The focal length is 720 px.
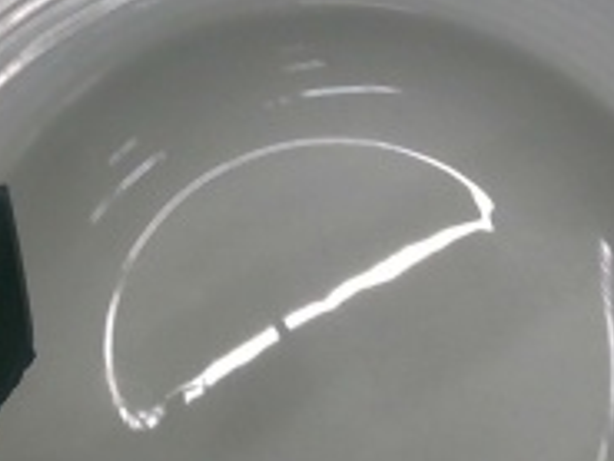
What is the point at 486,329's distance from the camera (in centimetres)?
15.6

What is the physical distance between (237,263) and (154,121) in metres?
0.036

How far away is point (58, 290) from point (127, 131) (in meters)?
0.037

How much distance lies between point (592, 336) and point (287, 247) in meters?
0.071

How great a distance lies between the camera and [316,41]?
169mm

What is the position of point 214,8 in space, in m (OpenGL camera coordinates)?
(-0.020, 0.048, -0.162)

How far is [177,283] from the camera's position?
0.507ft

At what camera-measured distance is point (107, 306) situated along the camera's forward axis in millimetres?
151

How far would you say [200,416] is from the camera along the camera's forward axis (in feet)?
0.473

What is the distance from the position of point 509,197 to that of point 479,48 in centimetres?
3.5

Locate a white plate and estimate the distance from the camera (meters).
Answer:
(346,313), 0.155 meters

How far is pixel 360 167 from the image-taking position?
169mm

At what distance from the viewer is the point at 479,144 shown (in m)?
0.171

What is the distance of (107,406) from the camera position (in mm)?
143

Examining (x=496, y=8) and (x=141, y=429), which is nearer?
(x=141, y=429)

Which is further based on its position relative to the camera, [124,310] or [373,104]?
[373,104]

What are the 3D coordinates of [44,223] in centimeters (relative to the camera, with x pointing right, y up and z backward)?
(-5.3, 0.1, -14.8)
